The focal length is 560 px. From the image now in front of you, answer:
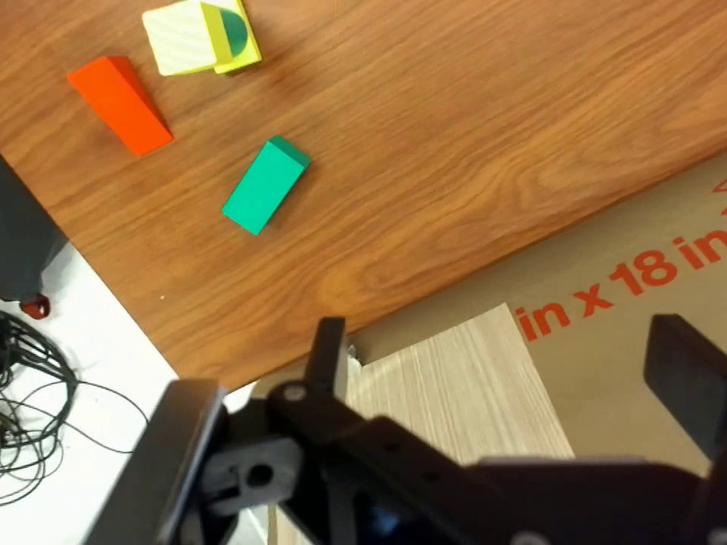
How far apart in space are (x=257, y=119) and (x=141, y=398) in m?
1.172

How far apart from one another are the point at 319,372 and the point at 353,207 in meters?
0.278

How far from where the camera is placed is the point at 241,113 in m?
0.381

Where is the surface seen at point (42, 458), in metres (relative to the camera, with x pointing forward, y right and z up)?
(1.480, -0.811, -0.473)

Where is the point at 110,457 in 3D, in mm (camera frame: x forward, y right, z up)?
(1454, -635, -467)

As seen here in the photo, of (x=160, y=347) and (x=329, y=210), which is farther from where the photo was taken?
(x=160, y=347)

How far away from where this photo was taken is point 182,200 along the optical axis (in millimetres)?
408

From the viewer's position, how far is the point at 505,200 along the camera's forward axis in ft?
1.252

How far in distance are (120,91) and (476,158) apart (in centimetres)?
23.3

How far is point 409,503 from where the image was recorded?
79mm

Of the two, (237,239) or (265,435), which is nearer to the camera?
(265,435)

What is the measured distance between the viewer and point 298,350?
1.450 ft

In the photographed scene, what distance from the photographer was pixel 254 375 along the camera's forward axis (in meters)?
0.456

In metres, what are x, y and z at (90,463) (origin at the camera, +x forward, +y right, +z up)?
(1.469, -0.689, -0.486)

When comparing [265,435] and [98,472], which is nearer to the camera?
[265,435]

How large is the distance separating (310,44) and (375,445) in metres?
0.322

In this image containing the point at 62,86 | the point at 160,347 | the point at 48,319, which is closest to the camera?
the point at 62,86

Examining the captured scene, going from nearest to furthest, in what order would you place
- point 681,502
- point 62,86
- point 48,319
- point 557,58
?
1. point 681,502
2. point 557,58
3. point 62,86
4. point 48,319

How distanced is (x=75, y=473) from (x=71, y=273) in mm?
552

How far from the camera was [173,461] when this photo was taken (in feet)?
0.311

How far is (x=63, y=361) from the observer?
1.362m

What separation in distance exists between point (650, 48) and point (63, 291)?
1.309m

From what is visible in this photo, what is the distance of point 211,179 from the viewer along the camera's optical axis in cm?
40.0
